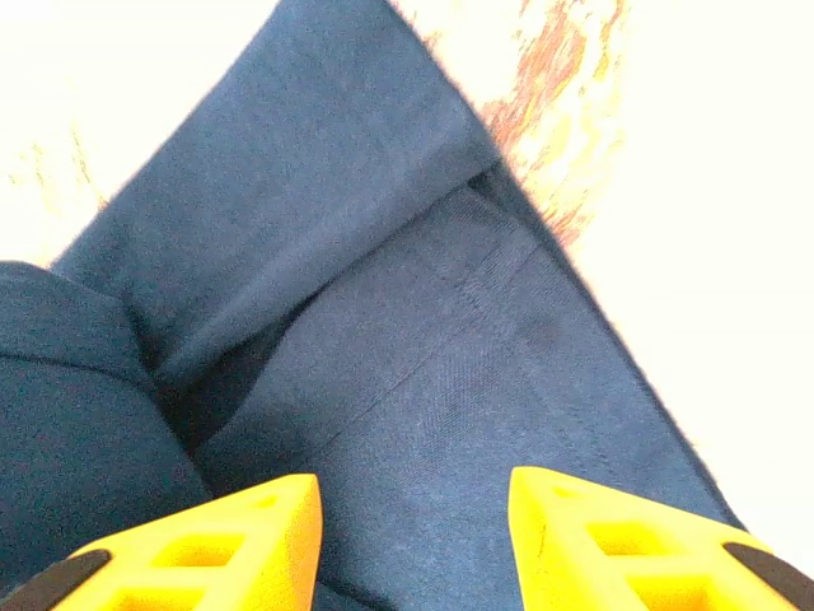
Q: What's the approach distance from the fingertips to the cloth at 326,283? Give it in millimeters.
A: 84 mm
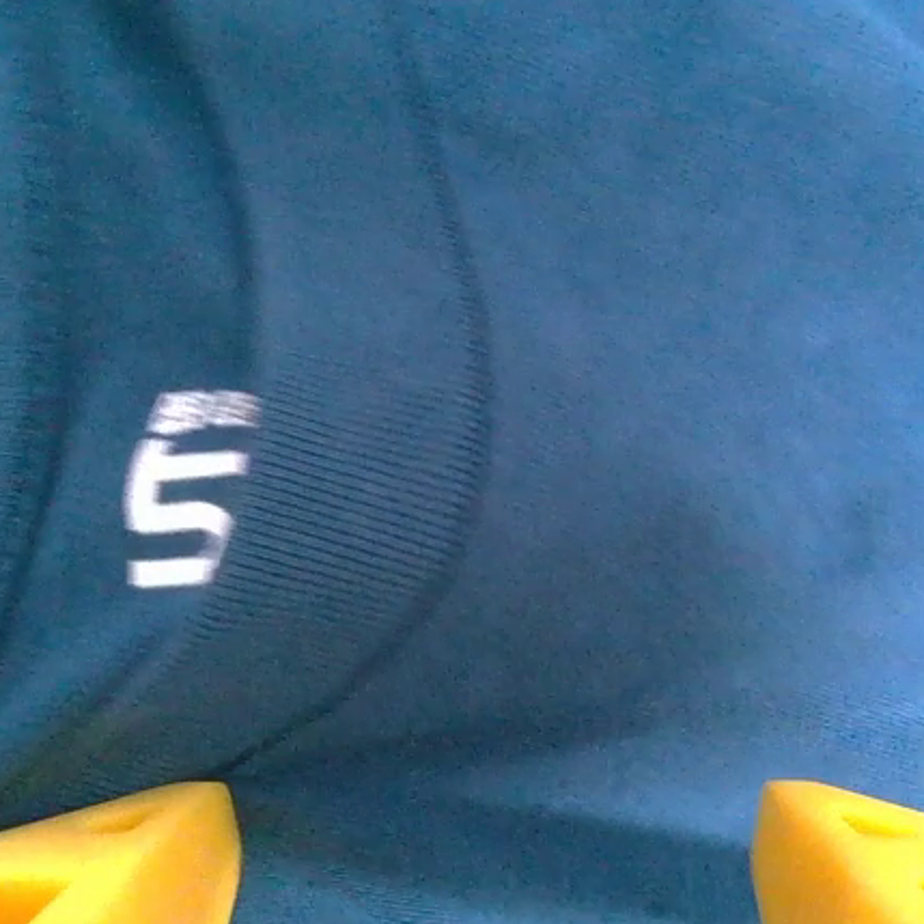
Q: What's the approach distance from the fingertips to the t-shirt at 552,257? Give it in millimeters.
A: 32 mm
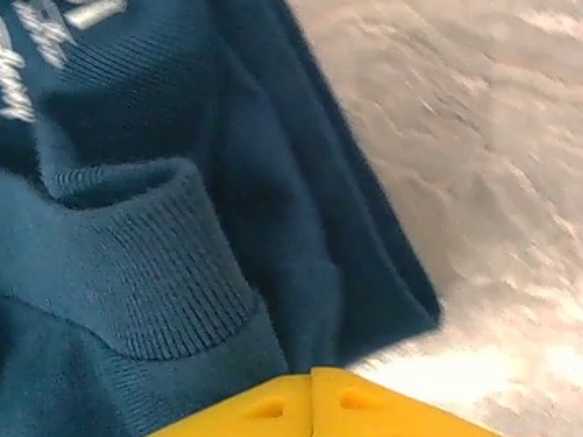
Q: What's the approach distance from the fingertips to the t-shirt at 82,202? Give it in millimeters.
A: 24 mm
